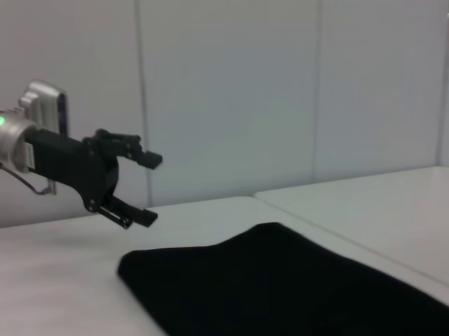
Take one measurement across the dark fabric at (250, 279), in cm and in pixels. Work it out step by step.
Physical size ≈ 32.2 cm
Endpoints: (123, 279), (396, 279)
Size in the image = 396 − 123 = 273 px
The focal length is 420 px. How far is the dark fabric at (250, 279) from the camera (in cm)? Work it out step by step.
Distance = focal length × physical size / size in the image = 420 × 32.2 / 273 = 49.5 cm
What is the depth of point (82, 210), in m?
0.773
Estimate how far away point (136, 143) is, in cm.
48.7
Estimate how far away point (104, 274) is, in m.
0.531
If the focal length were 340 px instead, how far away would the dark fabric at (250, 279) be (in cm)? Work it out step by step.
Distance = focal length × physical size / size in the image = 340 × 32.2 / 273 = 40.1 cm
